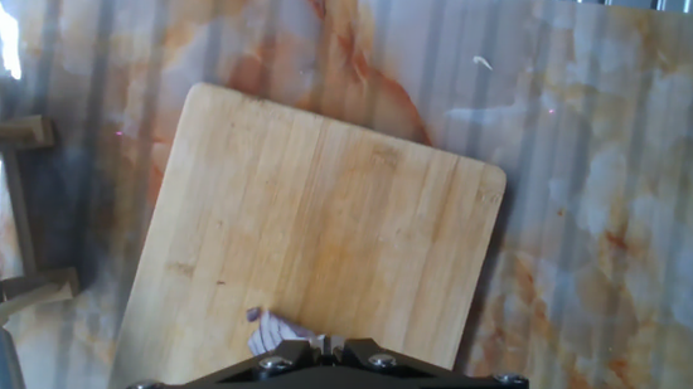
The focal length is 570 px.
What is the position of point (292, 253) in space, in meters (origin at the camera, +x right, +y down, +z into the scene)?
(-0.038, 0.042, 0.405)

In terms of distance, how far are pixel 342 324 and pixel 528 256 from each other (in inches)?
5.81

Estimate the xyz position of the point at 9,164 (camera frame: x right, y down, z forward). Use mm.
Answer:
(-242, -22, 407)

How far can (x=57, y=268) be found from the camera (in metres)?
0.418

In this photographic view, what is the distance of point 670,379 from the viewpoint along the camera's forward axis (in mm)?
433

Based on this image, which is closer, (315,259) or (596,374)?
(315,259)

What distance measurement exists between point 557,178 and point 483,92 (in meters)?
0.084

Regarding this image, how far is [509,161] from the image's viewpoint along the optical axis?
0.423 m

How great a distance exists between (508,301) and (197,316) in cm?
22.8

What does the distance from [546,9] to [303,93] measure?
189 millimetres

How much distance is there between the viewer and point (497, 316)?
42.8 cm

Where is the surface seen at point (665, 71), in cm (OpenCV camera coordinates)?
(23.5, -9.1, 42.4)

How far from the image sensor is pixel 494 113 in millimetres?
422

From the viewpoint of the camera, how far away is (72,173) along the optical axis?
416 mm

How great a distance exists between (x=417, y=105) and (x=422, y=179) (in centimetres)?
5.7

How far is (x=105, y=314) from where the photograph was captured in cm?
42.1

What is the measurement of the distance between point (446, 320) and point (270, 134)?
0.600ft

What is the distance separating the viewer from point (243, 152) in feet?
1.314

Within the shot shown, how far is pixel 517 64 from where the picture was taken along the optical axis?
42.1cm
